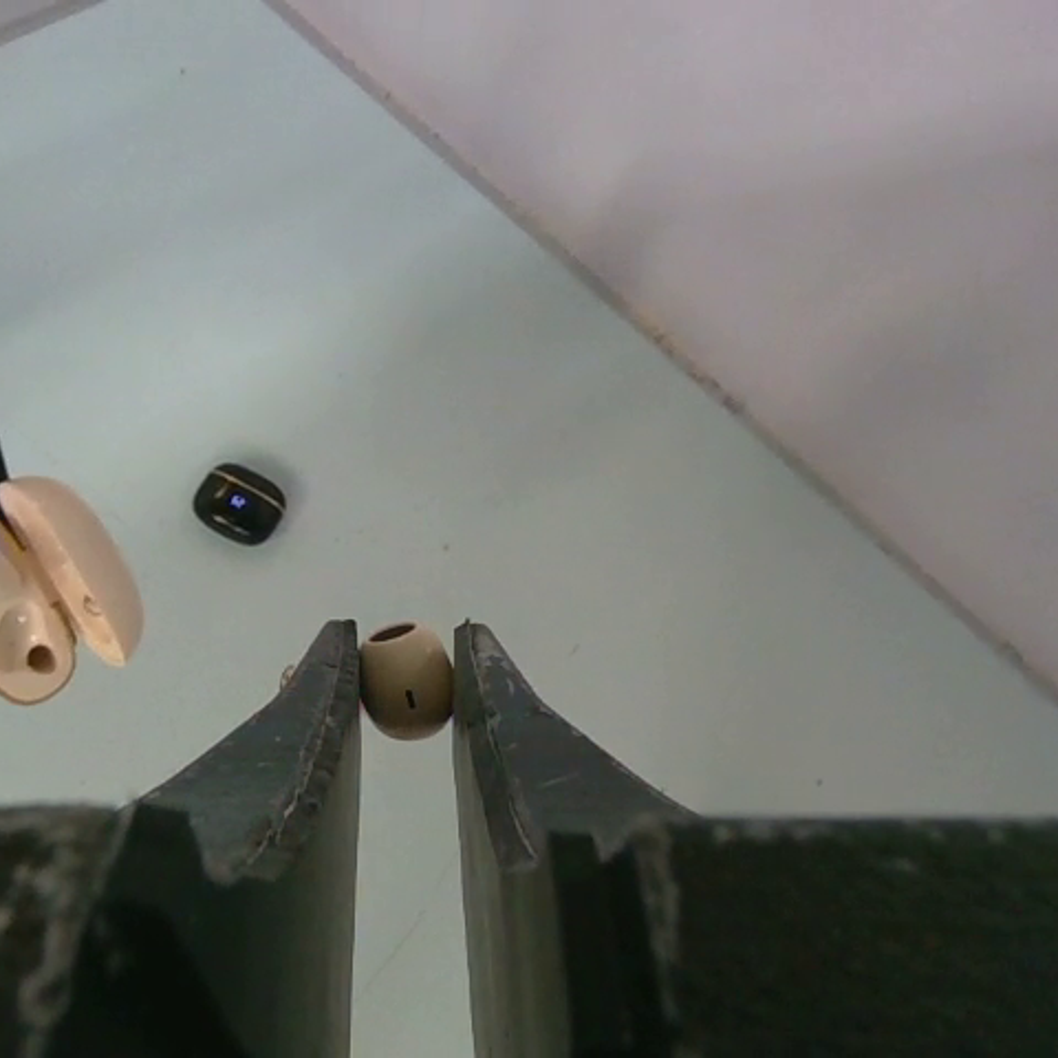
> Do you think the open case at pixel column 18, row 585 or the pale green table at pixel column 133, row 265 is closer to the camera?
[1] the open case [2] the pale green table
1
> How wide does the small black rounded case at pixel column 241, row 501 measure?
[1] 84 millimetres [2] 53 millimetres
2
